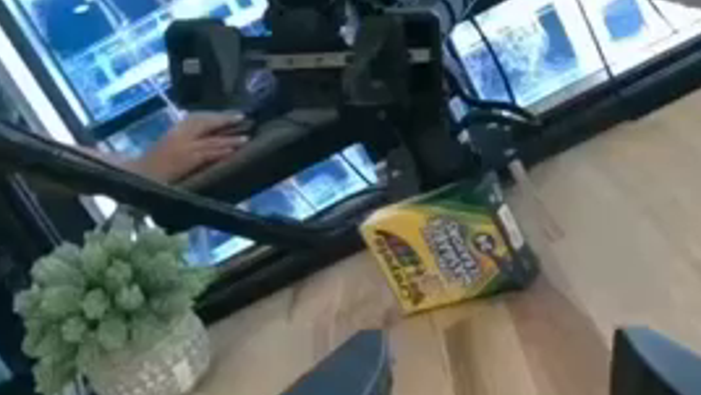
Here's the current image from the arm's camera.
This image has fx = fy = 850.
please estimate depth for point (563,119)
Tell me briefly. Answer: Approximately 30 inches.
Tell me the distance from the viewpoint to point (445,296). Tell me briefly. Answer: 23 inches.
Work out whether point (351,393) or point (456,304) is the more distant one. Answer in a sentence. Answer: Point (456,304), it's more distant.
